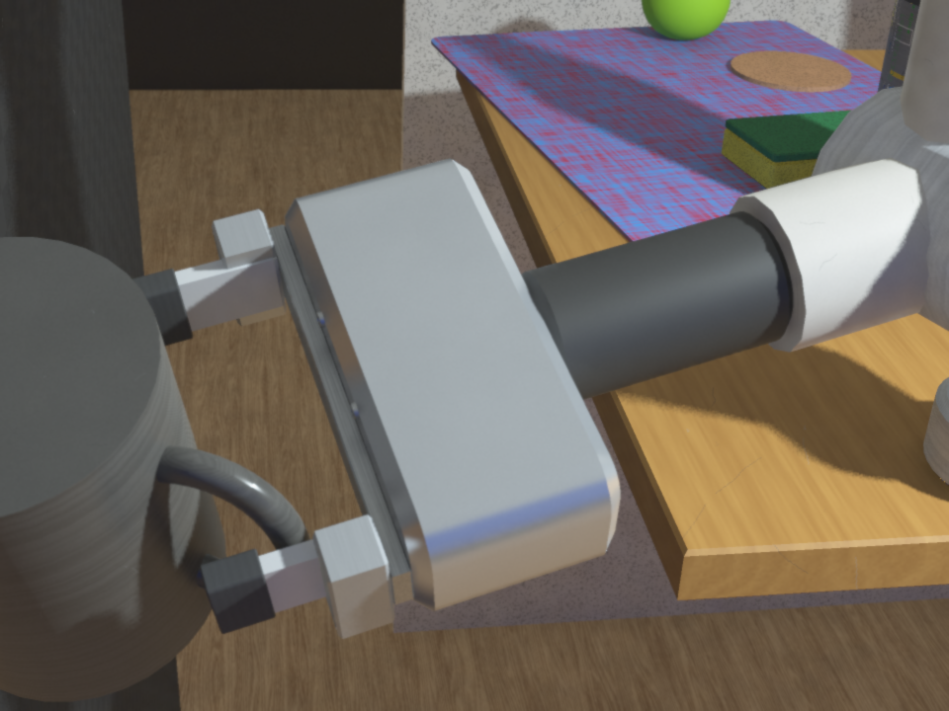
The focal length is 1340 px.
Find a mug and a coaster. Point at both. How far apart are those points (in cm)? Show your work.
Mug: pixel (101, 482), depth ≈ 32.3 cm
Coaster: pixel (791, 71), depth ≈ 112.8 cm
Offset in the image plane ≈ 44.6 cm
Depth offset = 112.8 − 32.3 = 80.5 cm
Straight-line distance = √(offset in the image plane² + depth offset²) = √(44.6² + 80.5²) = 92.0 cm
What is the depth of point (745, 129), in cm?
92.7
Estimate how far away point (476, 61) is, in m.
1.126
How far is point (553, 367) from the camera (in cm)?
37.3
